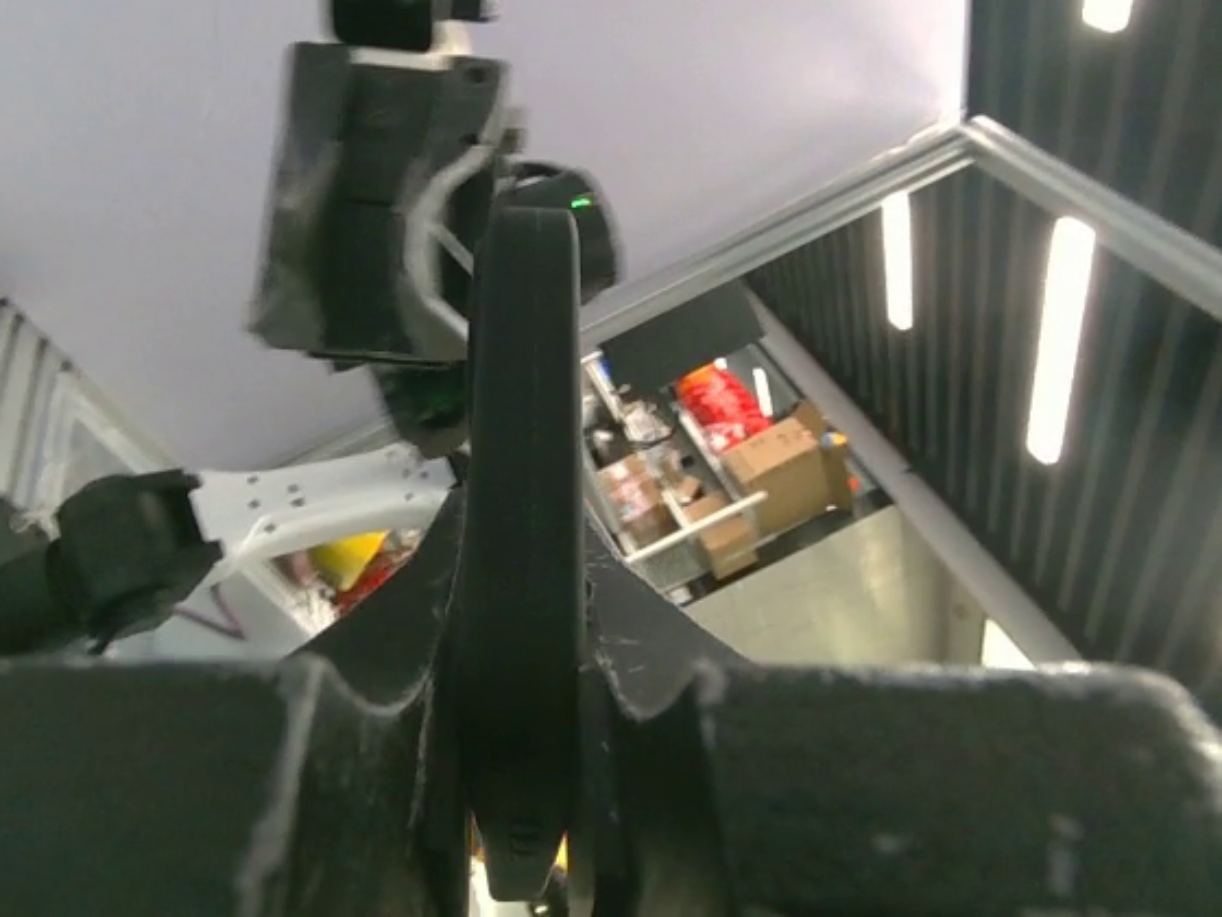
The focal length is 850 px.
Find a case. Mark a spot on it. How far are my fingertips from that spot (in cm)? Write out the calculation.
Where the fingertips would meet: at (520, 500), depth ≈ 14.9 cm
Case: at (524, 415), depth ≈ 9.1 cm
Forward = object depth - fingertip depth = 9.1 - 14.9 = -5.8 cm
Right of the fingertips ≈ 0.1 cm
Down from the fingertips ≈ -1.6 cm
Total distance = √(forward² + right² + down²) = √((-5.8)² + 0.1² + (-1.6)²) = 6.0 cm
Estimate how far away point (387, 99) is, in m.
0.276
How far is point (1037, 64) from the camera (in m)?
2.409
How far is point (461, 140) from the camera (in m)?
0.268
